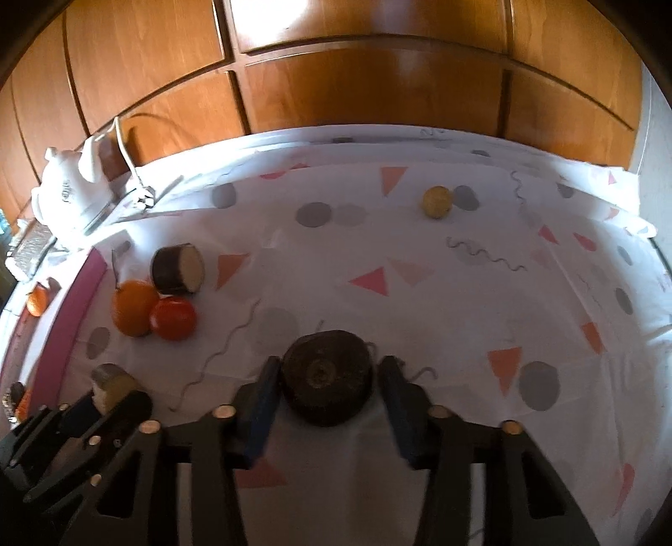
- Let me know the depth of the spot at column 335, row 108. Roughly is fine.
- 29 centimetres
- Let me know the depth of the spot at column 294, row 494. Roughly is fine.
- 9 centimetres
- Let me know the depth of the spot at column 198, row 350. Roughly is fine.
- 14 centimetres
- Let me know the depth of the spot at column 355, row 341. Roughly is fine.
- 11 centimetres
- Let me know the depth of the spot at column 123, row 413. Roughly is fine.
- 9 centimetres
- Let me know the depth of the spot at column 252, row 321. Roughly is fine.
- 15 centimetres
